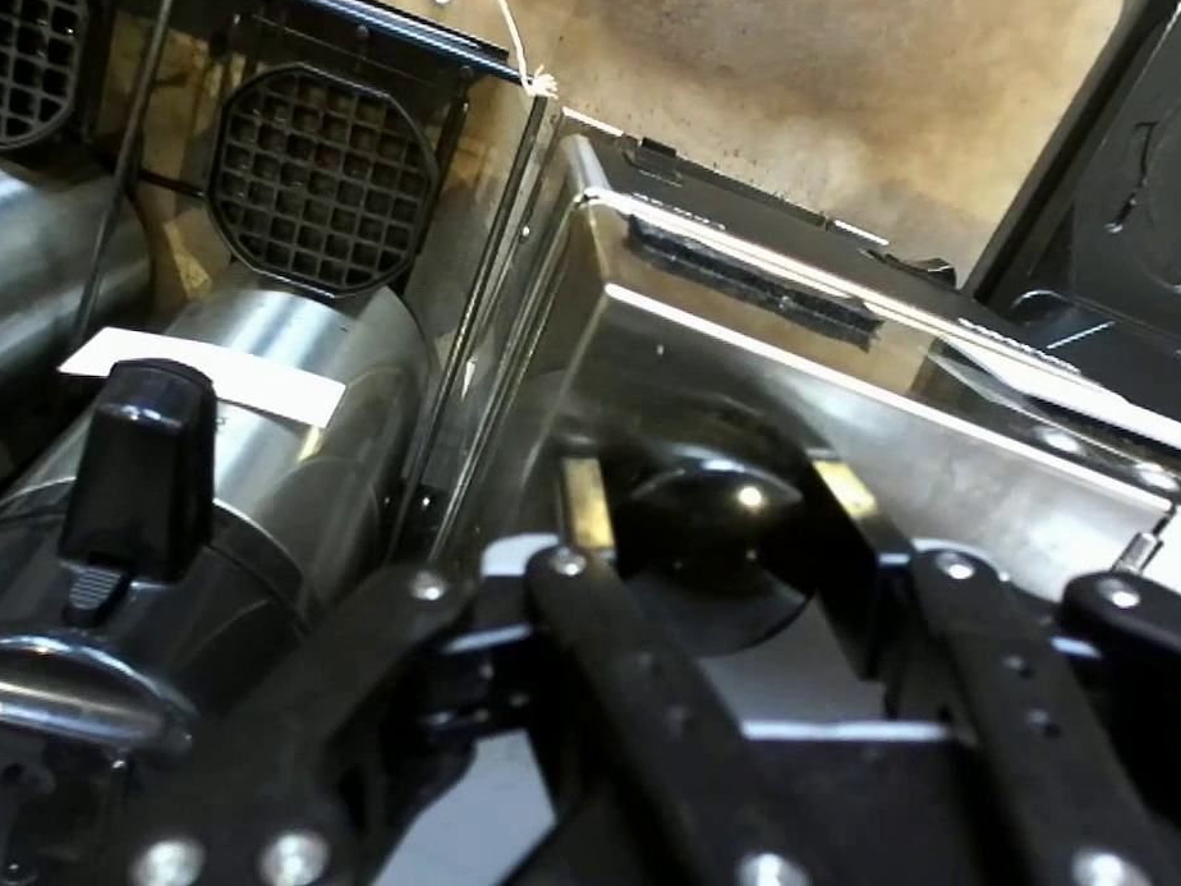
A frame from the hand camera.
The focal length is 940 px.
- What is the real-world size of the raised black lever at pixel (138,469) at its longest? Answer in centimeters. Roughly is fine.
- 7 centimeters
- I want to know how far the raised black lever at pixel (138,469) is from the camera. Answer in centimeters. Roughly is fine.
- 26 centimeters
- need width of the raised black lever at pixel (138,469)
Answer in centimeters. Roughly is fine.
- 4 centimeters
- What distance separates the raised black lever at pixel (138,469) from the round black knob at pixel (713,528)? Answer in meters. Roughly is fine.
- 0.17 meters
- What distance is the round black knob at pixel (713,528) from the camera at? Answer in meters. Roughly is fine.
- 0.16 meters
